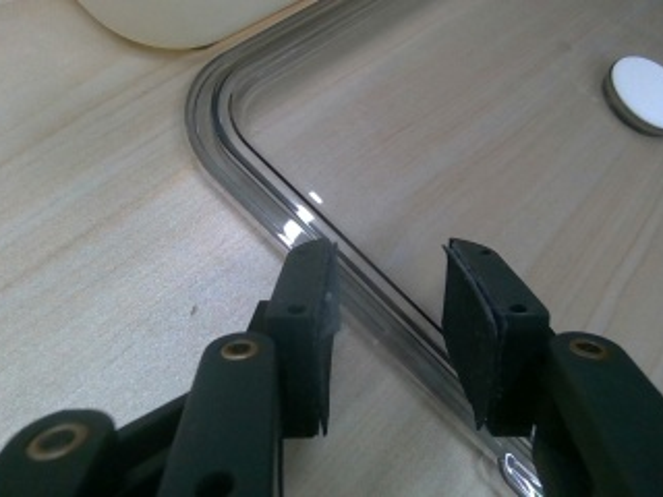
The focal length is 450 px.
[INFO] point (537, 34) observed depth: 18 centimeters
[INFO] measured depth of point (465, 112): 15 centimeters
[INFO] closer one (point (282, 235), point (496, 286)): point (496, 286)
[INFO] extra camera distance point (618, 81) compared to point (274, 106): 3 centimeters
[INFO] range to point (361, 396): 11 centimeters
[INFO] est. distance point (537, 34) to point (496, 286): 15 centimeters
